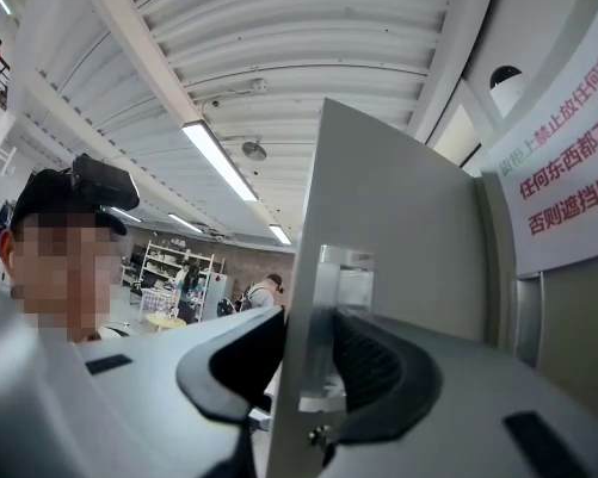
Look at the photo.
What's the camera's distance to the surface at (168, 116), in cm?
140.6cm.
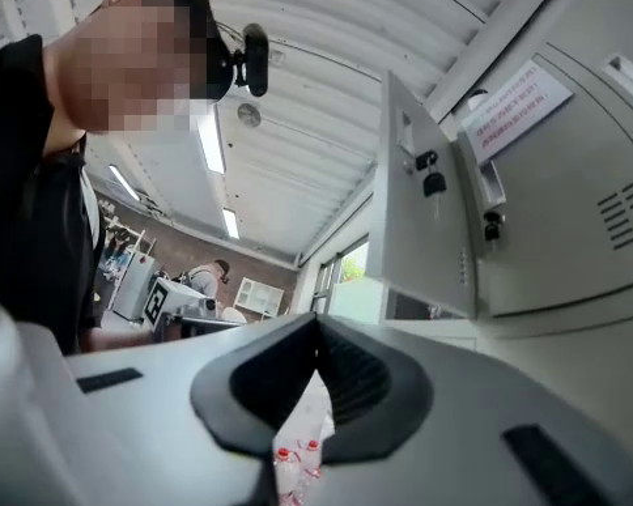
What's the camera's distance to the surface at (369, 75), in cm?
103.8cm.
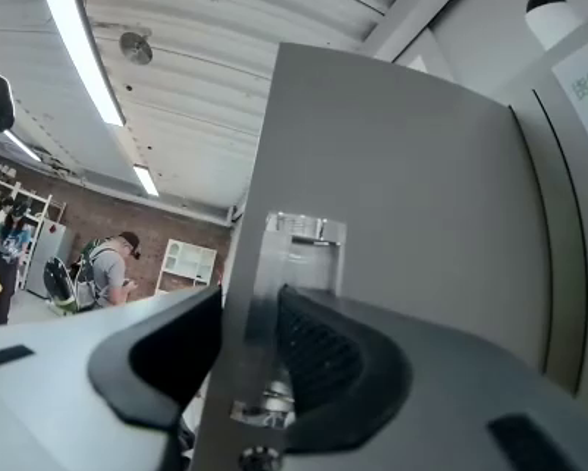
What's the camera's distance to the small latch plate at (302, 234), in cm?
11.5cm.
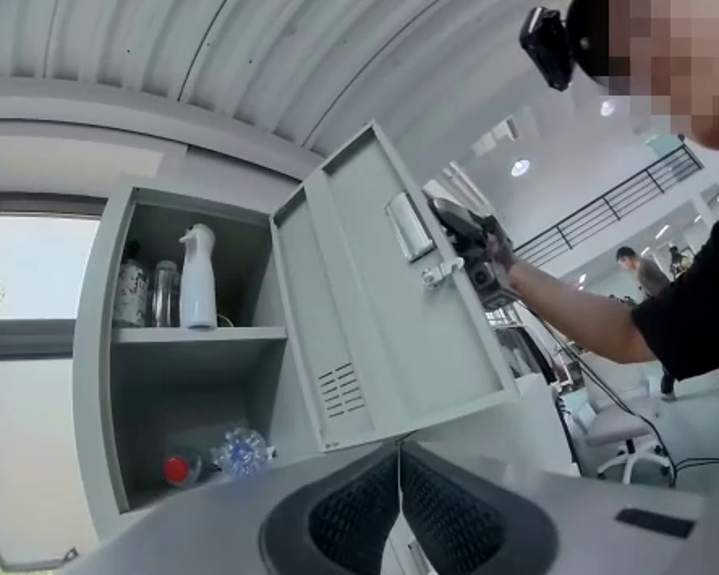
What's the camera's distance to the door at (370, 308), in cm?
30.1cm.
